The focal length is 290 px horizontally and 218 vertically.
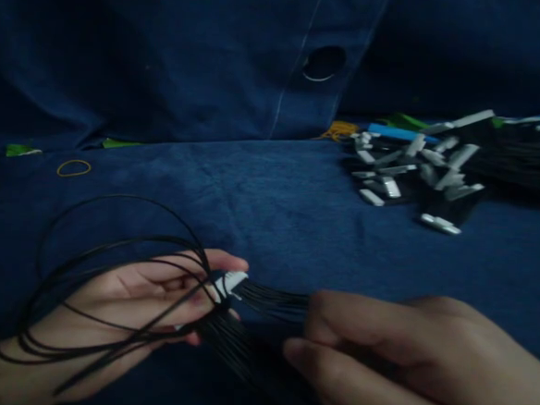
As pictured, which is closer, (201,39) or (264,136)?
(201,39)

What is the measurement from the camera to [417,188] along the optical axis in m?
0.382

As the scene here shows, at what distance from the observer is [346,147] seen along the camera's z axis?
0.480 meters

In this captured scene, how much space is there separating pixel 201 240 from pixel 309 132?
0.905ft

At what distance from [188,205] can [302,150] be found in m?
0.215

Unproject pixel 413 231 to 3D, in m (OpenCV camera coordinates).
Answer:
(0.122, 0.034, 0.334)

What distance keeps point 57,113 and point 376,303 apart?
1.399 feet

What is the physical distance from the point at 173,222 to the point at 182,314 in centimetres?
15.6

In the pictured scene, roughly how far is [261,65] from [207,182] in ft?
0.666

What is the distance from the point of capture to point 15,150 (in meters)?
0.322

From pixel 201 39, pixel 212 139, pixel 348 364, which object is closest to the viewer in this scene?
pixel 348 364

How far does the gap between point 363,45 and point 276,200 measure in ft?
0.868

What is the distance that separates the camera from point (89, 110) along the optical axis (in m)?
0.331

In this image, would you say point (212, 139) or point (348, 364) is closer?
point (348, 364)

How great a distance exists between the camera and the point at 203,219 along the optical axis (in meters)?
0.294

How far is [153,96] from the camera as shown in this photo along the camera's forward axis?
33.1 centimetres

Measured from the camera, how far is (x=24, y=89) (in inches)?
11.54

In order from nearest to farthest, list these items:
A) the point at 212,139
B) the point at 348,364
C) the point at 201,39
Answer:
the point at 348,364
the point at 201,39
the point at 212,139

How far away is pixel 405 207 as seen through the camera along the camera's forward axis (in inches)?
14.34

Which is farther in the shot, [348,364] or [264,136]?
[264,136]

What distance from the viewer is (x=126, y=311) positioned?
0.132 m

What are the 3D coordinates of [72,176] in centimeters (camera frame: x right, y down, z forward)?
(-23.7, -4.1, 30.7)

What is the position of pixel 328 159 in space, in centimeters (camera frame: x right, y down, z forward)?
(7.3, -7.8, 44.0)
